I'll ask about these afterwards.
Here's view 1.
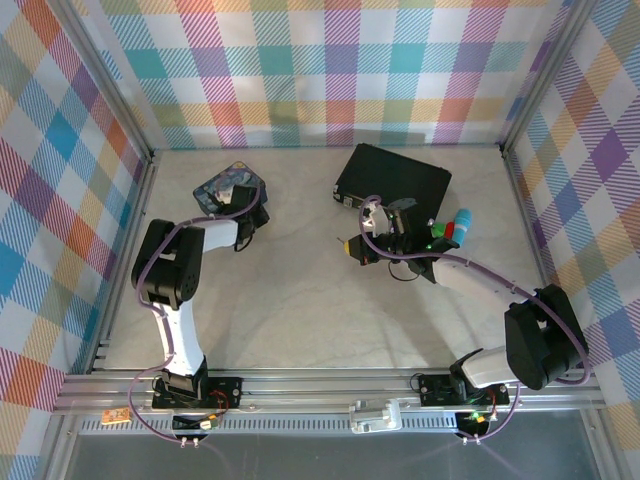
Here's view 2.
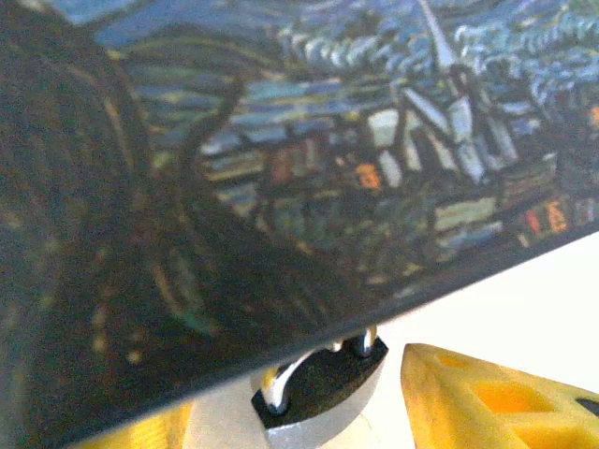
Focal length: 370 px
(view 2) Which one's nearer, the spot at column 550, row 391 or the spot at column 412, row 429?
spot at column 550, row 391
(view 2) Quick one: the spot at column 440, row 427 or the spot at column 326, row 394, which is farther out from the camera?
spot at column 326, row 394
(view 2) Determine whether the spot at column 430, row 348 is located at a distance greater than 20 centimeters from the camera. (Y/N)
N
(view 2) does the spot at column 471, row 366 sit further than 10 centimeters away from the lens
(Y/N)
N
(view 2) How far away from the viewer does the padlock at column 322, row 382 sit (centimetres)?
9.8
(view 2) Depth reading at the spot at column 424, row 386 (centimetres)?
7.7
